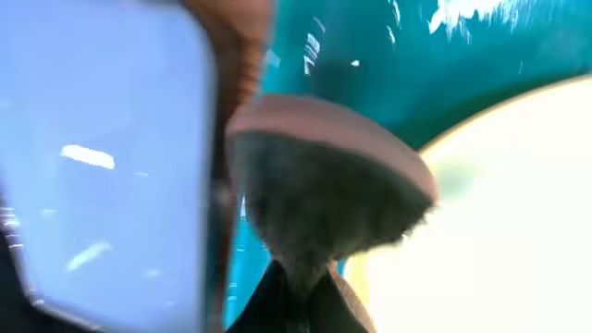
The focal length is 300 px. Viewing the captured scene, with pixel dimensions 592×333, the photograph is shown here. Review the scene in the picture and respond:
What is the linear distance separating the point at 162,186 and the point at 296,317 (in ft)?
0.396

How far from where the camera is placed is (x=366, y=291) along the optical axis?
6.29 inches

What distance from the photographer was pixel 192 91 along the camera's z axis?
137 mm

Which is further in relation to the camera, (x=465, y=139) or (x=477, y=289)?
(x=477, y=289)

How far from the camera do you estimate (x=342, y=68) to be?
4.69 inches

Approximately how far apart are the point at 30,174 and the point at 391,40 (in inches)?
8.95

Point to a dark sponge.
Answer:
(323, 193)

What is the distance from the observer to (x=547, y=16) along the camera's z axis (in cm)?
9.7

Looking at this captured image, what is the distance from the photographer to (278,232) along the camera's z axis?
8.7 cm

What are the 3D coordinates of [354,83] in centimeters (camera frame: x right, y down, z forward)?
(2.3, -3.3, 12.0)

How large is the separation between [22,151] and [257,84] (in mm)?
165

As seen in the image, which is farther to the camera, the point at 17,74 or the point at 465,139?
the point at 17,74

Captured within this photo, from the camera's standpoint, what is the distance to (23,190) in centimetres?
19.9

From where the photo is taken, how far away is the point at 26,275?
0.243m

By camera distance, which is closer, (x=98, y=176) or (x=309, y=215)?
(x=309, y=215)

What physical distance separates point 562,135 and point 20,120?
0.267 m

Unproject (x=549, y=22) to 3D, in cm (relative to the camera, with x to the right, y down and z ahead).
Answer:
(8.3, -4.7, 9.7)

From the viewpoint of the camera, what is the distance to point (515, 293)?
140 millimetres
